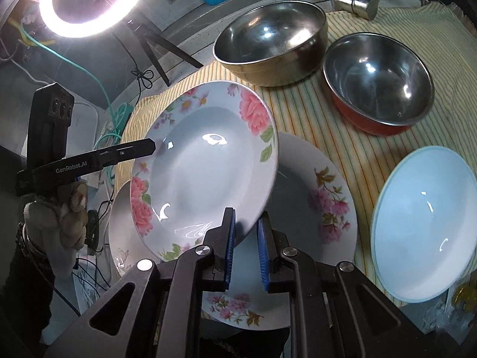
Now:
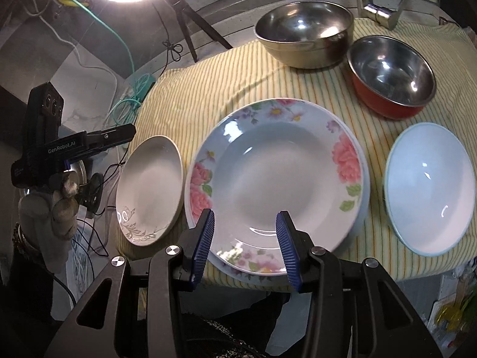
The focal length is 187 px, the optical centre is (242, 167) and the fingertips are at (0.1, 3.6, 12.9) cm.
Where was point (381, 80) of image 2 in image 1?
[366, 87]
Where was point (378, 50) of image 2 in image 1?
[359, 51]
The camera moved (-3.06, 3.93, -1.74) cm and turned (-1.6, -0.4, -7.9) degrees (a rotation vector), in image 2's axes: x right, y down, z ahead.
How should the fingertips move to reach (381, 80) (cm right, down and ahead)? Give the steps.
Same point in image 1: (366, 87)
Lens distortion: too large to triangulate
Depth by eye ≈ 16.5 cm
Right of the camera ≈ 17.2 cm
Down from the camera ≈ -10.8 cm
From the fingertips = (right, down, depth) - fingertips = (17.2, -10.8, 16.5) - (0.1, 3.6, 12.9) = (17.1, -14.4, 3.6) cm
If I closed now, would that point be between the fingertips? no
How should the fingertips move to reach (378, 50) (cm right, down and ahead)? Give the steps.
Same point in image 1: (359, 51)
Lens distortion: too large to triangulate
Depth by eye ≈ 15.2 cm
Right of the camera ≈ 16.9 cm
Down from the camera ≈ -14.6 cm
From the fingertips = (right, down, depth) - fingertips = (16.9, -14.6, 15.2) - (0.1, 3.6, 12.9) = (16.8, -18.2, 2.3) cm
If I closed now, would that point be between the fingertips? no
